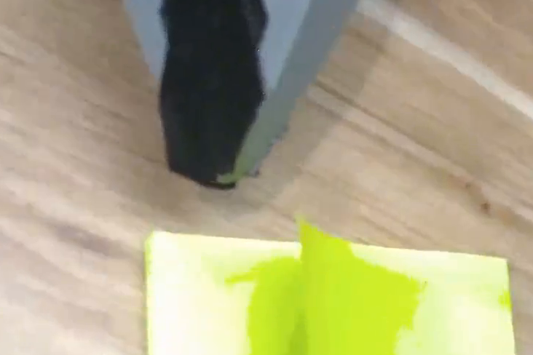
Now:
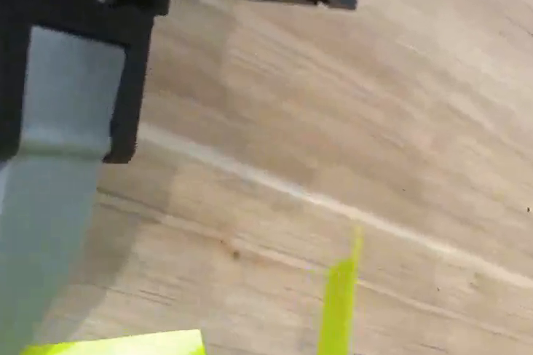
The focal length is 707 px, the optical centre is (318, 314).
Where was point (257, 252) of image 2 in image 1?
[512, 209]
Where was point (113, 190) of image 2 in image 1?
[338, 88]
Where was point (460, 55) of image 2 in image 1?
out of view
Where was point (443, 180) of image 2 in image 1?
out of view
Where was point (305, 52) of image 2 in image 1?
out of view
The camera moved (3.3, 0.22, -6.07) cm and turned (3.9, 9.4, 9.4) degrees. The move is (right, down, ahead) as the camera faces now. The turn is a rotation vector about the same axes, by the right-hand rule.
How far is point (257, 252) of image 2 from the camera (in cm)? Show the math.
In image 1: (512, 209)
Lens distortion: small
Corrected for the turn = (512, 209) rotated by (-3.9, -9.4, -9.4) degrees = (376, 240)
Parallax in x = 376 - 257 = 119 px
Pixels from centre = 376 - 318 = 58 px
Depth = (focal length * move right - pixels from centre * move ahead) / parallax = (707 * 3.3 - 58 * (-6.07)) / 119 = (2333.1 - (-352.06)) / 119 = 2685.16 / 119 = 22.6 cm
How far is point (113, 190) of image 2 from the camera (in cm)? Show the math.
In image 1: (338, 88)
Lens distortion: small
Corrected for the turn = (338, 88) rotated by (-3.9, -9.4, -9.4) degrees = (189, 147)
Parallax in x = 189 - 113 = 76 px
Pixels from centre = 189 - 318 = -129 px
Depth = (focal length * move right - pixels from centre * move ahead) / parallax = (707 * 3.3 - (-129) * (-6.07)) / 76 = (2333.1 - 783.03) / 76 = 1550.07 / 76 = 20.4 cm
